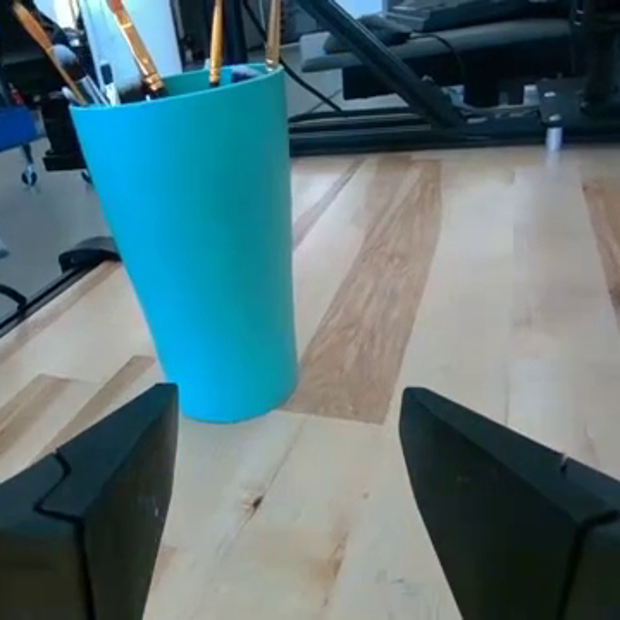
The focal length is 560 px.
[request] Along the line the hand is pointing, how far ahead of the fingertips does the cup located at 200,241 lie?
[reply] Around 93 millimeters
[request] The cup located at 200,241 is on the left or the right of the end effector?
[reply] Left
